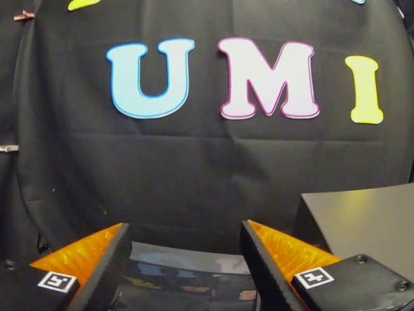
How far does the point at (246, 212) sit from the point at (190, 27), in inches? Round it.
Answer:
The distance is about 32 in.
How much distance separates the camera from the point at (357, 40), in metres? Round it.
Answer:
About 0.66 m.
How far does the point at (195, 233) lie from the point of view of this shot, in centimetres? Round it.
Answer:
Maybe 82 cm.
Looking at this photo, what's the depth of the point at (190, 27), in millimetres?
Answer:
Estimated at 703 mm.
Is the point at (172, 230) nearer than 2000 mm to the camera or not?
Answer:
yep
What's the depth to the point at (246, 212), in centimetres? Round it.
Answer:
It's about 80 cm away.
